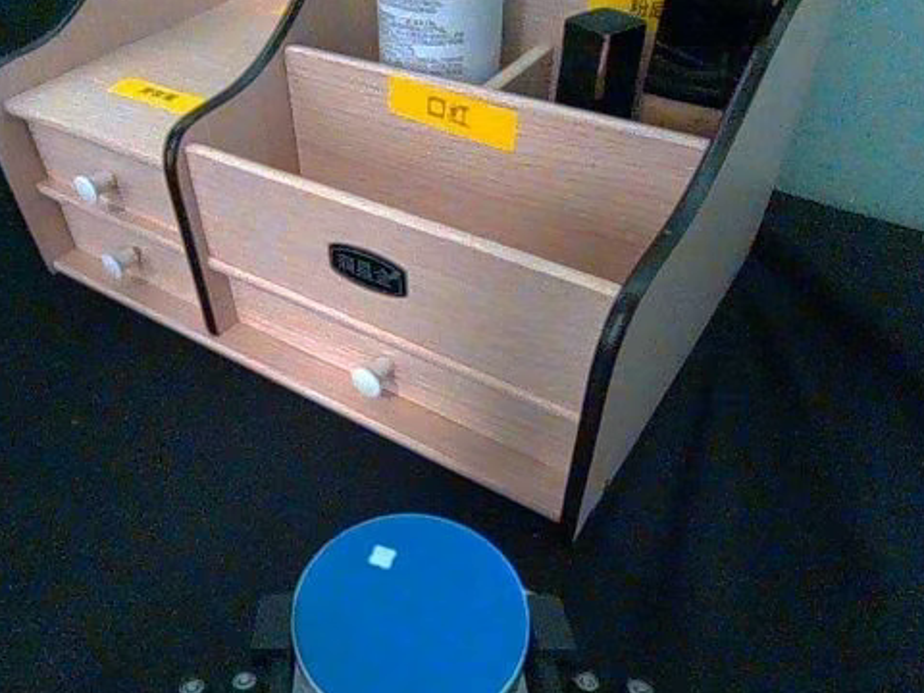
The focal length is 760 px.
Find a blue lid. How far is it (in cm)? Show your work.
Position in the image: (410, 607)
Edges: (293, 623), (528, 623)
Span in the image = 528 − 293 = 235 px
Physical span ≈ 4.5 cm
Distance = focal length × physical span / span in the image = 760 × 4.5 / 235 = 14.6 cm
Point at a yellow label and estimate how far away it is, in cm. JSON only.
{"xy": [459, 114], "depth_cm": 25.5}
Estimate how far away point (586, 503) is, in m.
0.235
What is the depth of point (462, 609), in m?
0.148
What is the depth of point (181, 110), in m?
0.299
